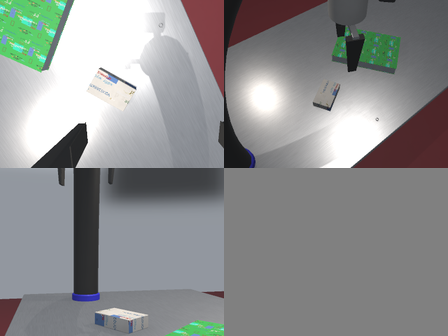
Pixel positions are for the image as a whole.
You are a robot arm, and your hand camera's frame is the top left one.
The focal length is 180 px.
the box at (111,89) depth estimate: 407mm
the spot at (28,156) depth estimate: 505mm
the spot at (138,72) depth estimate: 417mm
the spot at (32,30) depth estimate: 395mm
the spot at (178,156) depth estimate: 451mm
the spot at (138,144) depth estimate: 457mm
